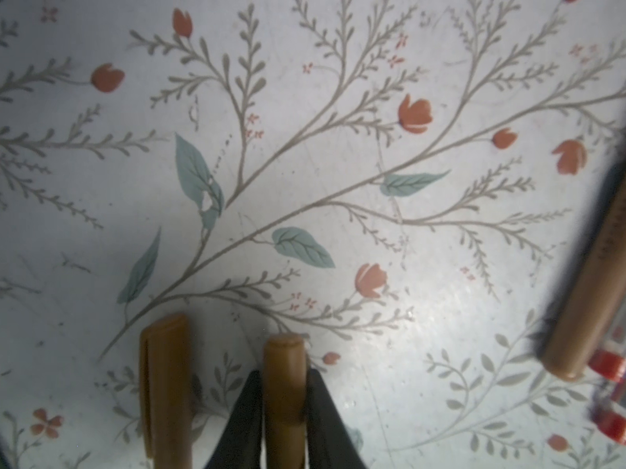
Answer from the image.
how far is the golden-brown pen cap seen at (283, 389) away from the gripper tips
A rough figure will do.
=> Something like 20 mm.
